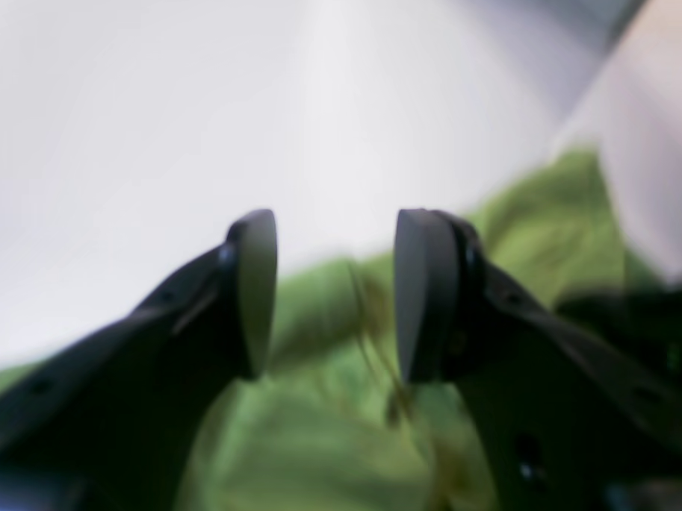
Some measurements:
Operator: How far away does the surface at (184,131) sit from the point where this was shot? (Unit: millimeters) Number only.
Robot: 266
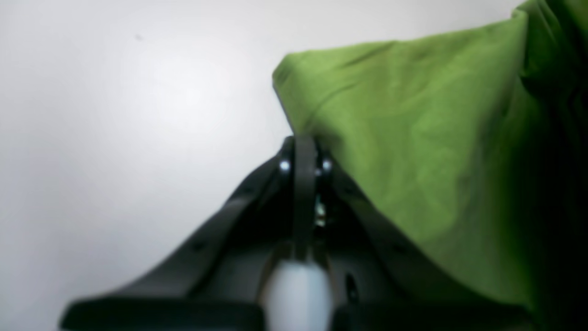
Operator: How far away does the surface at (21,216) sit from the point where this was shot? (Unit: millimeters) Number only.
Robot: 99
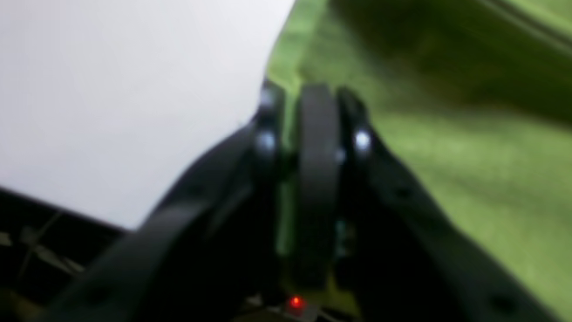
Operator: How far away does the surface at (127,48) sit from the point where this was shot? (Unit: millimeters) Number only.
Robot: 130
